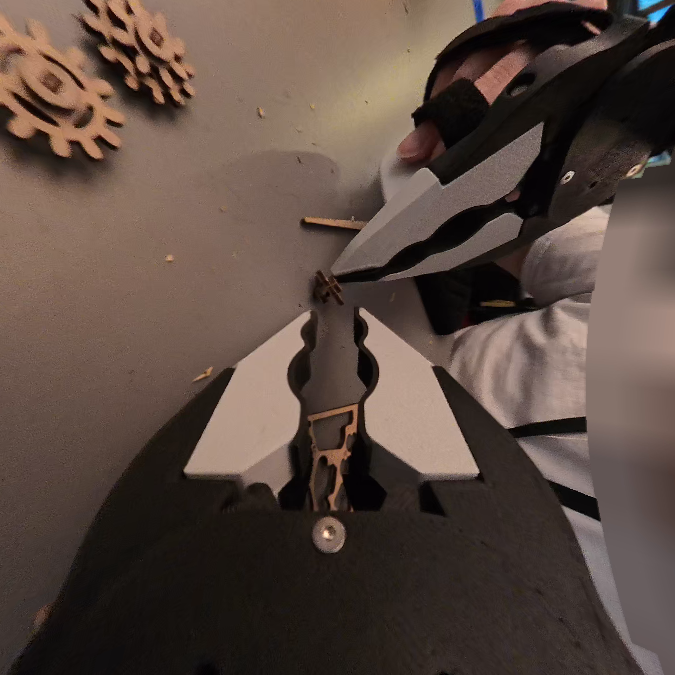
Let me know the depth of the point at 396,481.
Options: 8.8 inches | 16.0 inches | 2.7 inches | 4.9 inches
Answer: 2.7 inches
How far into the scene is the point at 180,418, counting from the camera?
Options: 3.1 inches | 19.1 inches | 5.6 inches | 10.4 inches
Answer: 3.1 inches
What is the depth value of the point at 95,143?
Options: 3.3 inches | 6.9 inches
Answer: 3.3 inches
